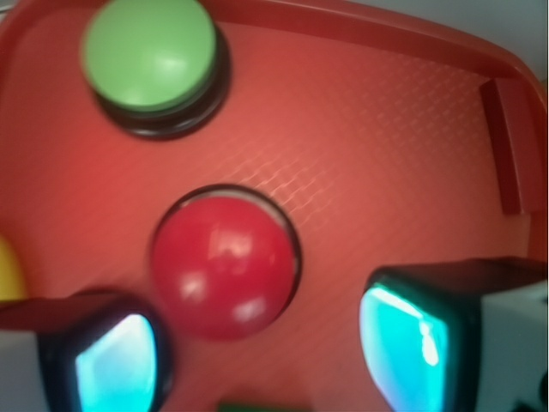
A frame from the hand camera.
Comparing how far the spot at pixel (419, 116) and the spot at pixel (191, 238) are from the camera, the nearer is the spot at pixel (191, 238).
Going straight from the spot at pixel (191, 238) to the spot at pixel (364, 198) covers 108 mm.
Along the camera's viewing axis, the spot at pixel (159, 293) is 135 mm out.
The actual distance between the spot at pixel (141, 53) and the spot at pixel (419, 116) is close to 171 mm.
From the camera, the spot at pixel (301, 357) is more distant than the spot at pixel (141, 53) by 29 mm.
The distance from the spot at pixel (301, 357) to the spot at pixel (159, 293) is 95 mm.
